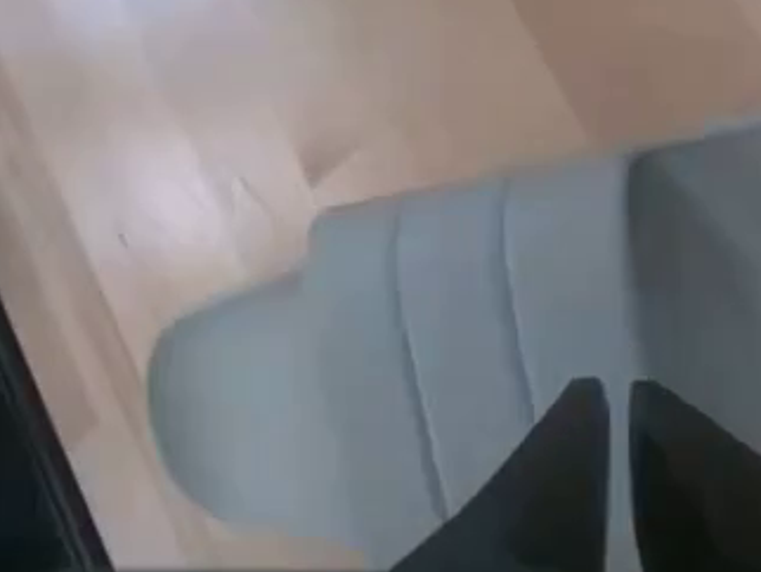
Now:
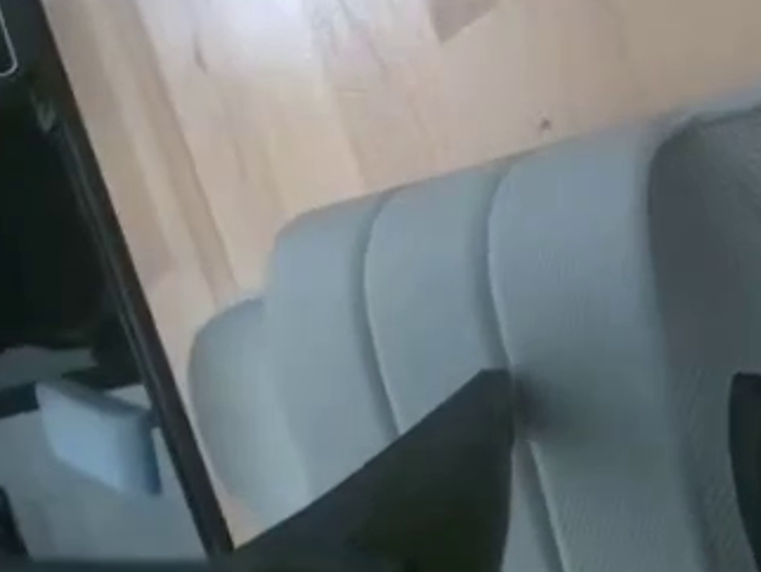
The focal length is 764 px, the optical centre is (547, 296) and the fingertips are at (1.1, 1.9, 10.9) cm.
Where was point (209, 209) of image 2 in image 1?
[131, 362]
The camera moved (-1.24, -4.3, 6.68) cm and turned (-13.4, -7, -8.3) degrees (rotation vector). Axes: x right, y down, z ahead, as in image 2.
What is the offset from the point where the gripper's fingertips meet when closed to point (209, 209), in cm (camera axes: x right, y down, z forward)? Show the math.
Same point in image 1: (131, 362)
Lens distortion: small
Corrected for the turn = (131, 362) rotated by (13.4, 7, 8.3) degrees = (247, 132)
Shift in y = 132 - 209 = -77 px
Pixels from centre = 132 - 296 = -164 px
Depth = (focal length · move down - pixels from centre · move ahead) / shift = (764 · (-4.3) - (-164) · 6.68) / (-77) = (-3285.2 - (-1095.52)) / (-77) = -2189.68 / (-77) = 28.4 cm
Right of the camera ≈ -12.7 cm
Down from the camera ≈ -3.3 cm
From the fingertips = (right, down, depth) - fingertips = (-12.7, -3.3, 28.4) - (1.1, 1.9, 10.9) = (-13.8, -5.2, 17.5) cm
Between the fingers? no
